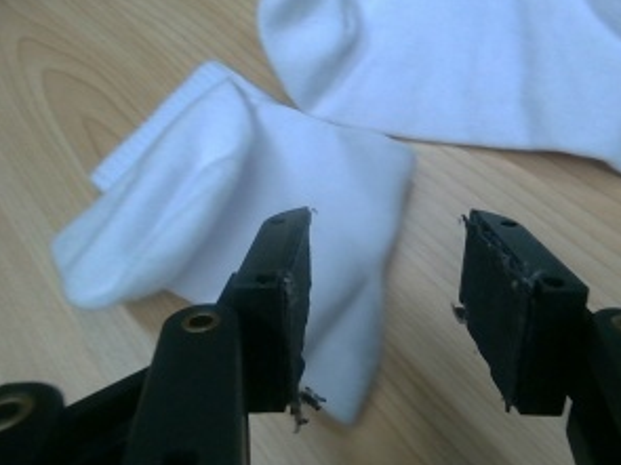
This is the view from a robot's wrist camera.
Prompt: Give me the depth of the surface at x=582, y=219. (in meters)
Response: Approximately 0.154m.

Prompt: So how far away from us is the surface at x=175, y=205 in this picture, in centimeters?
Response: Approximately 15.9cm.

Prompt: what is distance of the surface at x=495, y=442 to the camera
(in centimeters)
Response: Approximately 12.9cm.

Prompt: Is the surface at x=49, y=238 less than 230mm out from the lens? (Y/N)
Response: Y.

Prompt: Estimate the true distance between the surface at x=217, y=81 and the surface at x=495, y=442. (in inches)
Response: Approximately 6.6in.

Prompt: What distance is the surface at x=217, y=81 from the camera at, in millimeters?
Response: Approximately 192mm.

